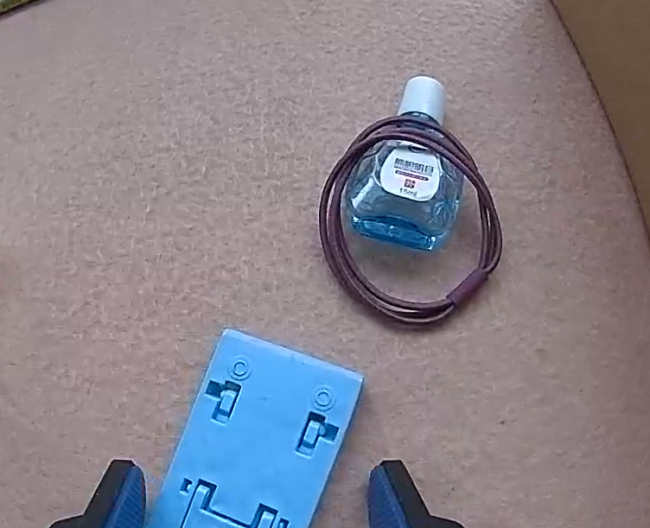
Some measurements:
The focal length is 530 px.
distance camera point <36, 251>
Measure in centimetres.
14.9 cm
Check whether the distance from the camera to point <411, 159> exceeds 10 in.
No
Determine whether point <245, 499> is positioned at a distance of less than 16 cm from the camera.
Yes
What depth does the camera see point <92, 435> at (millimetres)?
126 mm
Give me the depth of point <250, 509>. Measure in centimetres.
11.2 cm
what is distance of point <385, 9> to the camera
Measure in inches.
7.3 in
